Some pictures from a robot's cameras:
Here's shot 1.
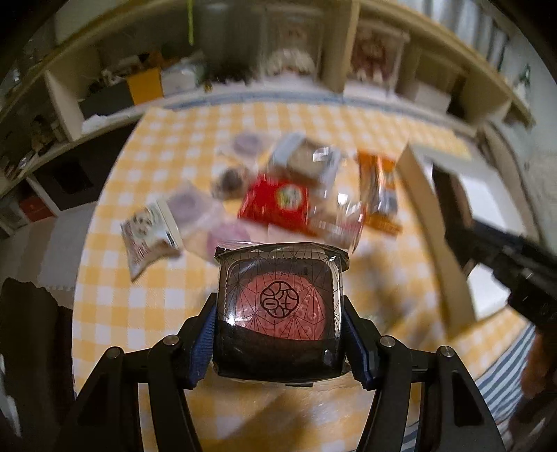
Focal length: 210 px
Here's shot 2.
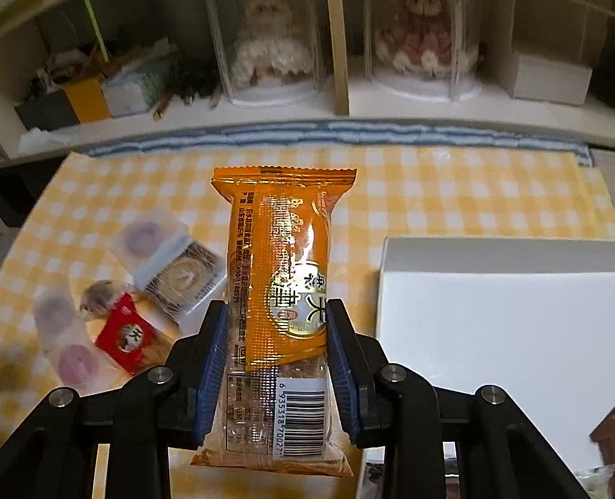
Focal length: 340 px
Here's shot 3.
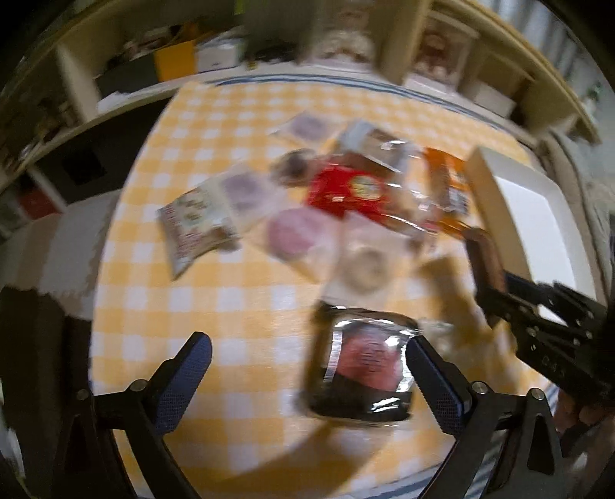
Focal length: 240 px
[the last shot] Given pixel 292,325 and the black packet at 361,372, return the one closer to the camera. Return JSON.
{"value": "black packet at 361,372"}
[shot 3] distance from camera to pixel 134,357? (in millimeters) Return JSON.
{"value_mm": 136}
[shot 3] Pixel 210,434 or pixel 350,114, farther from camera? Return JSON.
{"value": "pixel 350,114"}
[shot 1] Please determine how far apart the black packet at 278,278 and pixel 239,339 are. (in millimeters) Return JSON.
{"value_mm": 34}
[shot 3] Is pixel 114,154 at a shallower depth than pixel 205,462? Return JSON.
{"value": false}
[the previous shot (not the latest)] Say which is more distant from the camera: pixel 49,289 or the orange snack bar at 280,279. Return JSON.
{"value": "pixel 49,289"}
